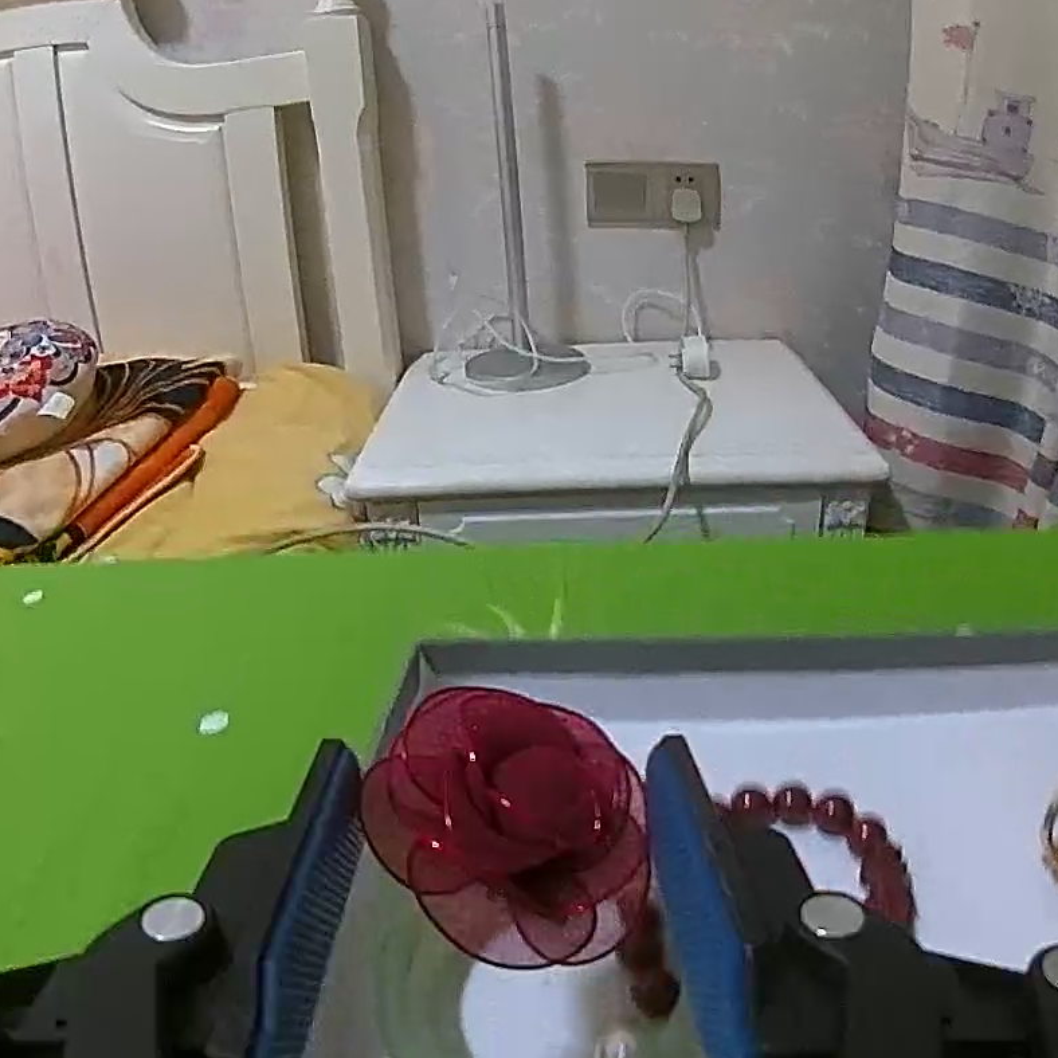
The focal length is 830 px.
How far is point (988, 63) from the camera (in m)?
0.597
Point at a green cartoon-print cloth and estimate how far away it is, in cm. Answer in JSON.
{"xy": [49, 756], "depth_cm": 25.3}
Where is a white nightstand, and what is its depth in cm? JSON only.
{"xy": [578, 459], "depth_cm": 77.3}
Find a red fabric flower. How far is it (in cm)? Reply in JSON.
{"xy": [504, 804], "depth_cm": 11.5}
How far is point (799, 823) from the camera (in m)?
0.208
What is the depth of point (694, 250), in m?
1.023
